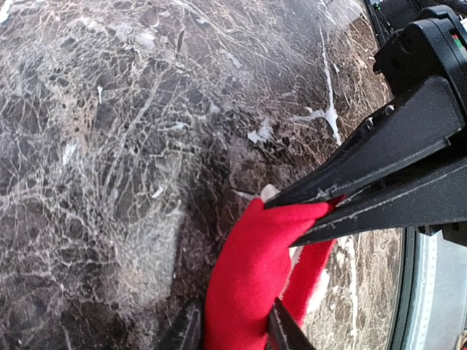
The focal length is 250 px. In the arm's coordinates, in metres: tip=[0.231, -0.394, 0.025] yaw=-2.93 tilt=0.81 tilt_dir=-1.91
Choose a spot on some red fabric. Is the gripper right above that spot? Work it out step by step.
Red fabric: at (252, 270)
Where the gripper would land: (233, 308)
Gap right in the image ≈ -0.004 m
Gap up in the image ≈ 0.019 m
Image right, in the arm's axes = (cos(yaw), sin(yaw)) = (cos(-2.93), sin(-2.93)) = (-0.978, -0.210)
Image up, in the arm's axes = (-sin(yaw), cos(yaw)) = (0.210, -0.978)
Move = gap right × image right + gap up × image up = -0.004 × (-0.978, -0.210) + 0.019 × (0.210, -0.978) = (0.008, -0.018) m
New position = tip + move = (0.231, -0.394) + (0.008, -0.018) = (0.239, -0.412) m
Length of the move = √(0.008² + (-0.018)²) = 0.01970 m
Lined up (within 0.02 m)? 0.01970 < 0.02, so yes
